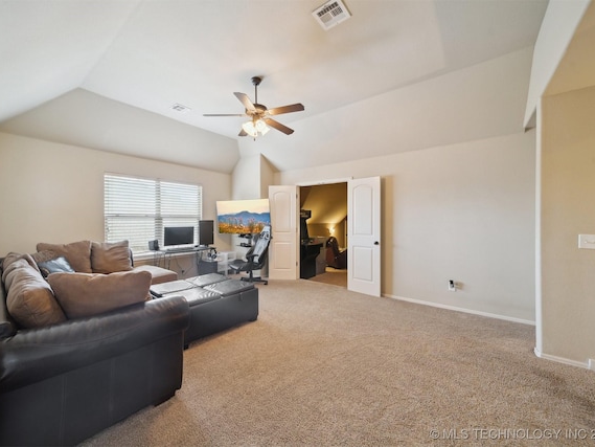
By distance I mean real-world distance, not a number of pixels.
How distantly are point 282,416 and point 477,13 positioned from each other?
11.8 ft

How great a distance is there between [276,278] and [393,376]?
3.52 m

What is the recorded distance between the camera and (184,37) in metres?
2.38

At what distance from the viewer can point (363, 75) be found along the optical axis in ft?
10.1

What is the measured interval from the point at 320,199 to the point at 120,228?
4779 millimetres

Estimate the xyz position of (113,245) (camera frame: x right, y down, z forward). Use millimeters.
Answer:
(-2877, 343, 3769)

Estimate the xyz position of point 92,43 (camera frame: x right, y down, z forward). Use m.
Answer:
(-1.94, -1.69, 2.27)

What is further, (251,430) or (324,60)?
(324,60)

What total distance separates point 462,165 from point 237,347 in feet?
12.6

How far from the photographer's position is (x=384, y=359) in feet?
7.94

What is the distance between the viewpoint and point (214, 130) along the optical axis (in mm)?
4897

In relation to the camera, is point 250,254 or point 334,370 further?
point 250,254

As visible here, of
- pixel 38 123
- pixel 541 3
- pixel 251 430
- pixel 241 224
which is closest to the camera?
pixel 251 430

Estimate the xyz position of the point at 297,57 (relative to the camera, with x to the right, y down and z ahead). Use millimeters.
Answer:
(-9, -1786, 2692)

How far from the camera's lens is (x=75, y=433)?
1358 mm

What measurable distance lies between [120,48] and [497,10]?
11.7 feet

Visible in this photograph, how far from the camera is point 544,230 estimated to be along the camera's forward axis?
95.8 inches

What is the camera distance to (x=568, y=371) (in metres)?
2.28

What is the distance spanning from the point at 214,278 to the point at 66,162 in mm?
3008

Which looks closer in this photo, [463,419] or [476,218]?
[463,419]

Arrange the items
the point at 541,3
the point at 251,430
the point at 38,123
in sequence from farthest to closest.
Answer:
the point at 38,123 → the point at 541,3 → the point at 251,430

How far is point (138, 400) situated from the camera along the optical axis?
1604 millimetres

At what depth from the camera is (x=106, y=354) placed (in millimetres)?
1419
